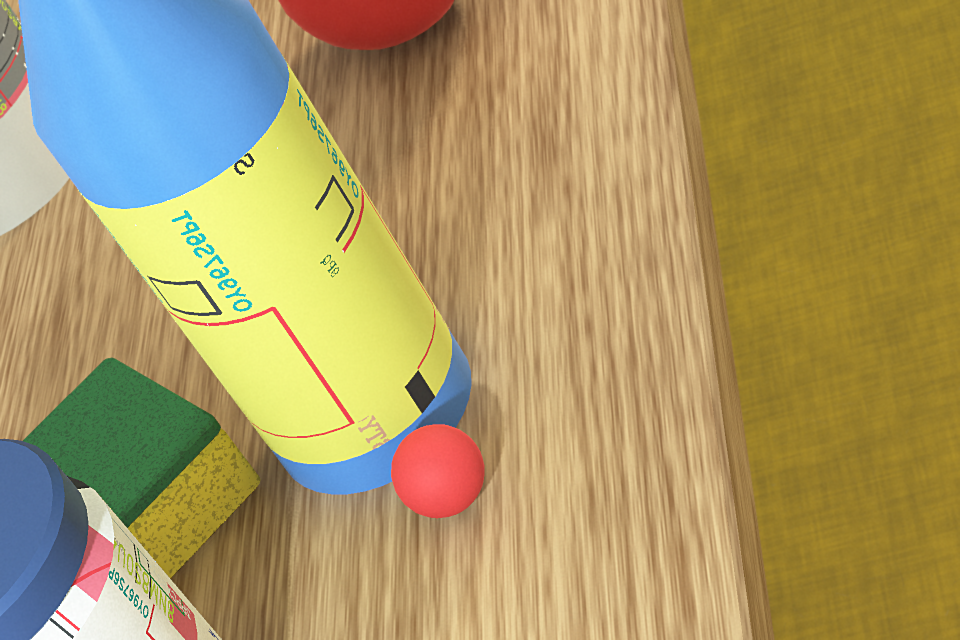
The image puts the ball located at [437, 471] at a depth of 22.1 in.
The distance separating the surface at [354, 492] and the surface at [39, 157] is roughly 9.5 in.
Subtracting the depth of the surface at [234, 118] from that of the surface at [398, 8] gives 8.0 in.
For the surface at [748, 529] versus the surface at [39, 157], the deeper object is the surface at [39, 157].
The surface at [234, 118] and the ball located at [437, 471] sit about 4.6 in from each other.
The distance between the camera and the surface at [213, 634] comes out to 20.9 in.
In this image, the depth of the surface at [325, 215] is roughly 21.5 in.
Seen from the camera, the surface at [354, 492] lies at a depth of 23.7 in.
